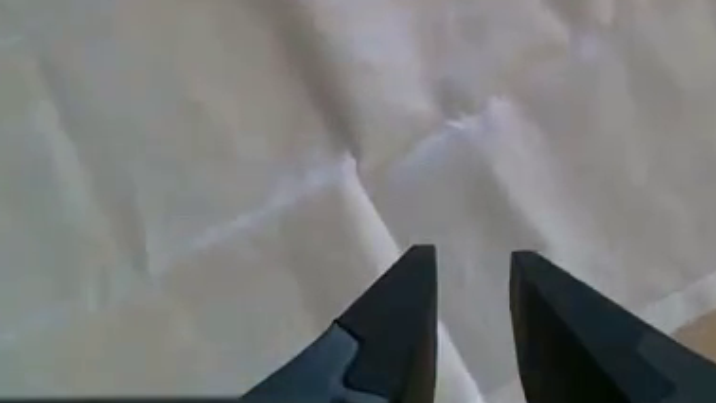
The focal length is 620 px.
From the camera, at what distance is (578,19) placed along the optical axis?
0.23 metres

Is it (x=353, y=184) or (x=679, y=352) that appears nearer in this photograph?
(x=679, y=352)

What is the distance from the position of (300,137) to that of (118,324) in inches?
4.44

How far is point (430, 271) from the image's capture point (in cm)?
9.3

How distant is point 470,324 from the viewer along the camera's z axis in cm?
24.7

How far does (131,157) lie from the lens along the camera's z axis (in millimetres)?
273

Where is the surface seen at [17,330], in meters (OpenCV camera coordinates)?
(-0.148, 0.056, 0.286)

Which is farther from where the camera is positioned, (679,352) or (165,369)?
(165,369)

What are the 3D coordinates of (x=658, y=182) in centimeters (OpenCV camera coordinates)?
(11.7, -0.7, 22.9)

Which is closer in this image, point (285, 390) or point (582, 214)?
point (285, 390)

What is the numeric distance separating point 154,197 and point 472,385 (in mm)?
154

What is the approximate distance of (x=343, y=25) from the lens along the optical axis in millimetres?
252

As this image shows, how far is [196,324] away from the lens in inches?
10.62

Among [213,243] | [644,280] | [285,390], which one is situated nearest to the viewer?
[285,390]

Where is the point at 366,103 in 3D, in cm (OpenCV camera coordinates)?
(0.4, -4.0, 25.2)

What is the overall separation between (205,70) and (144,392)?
0.14 meters

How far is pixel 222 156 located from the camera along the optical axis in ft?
0.87

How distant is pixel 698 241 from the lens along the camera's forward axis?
22.7 cm

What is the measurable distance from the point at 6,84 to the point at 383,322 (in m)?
0.27

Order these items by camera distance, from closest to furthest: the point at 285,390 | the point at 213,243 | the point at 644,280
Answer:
the point at 285,390, the point at 644,280, the point at 213,243

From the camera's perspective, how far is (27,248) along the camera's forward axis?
0.28 m

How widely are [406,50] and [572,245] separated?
10.3 cm
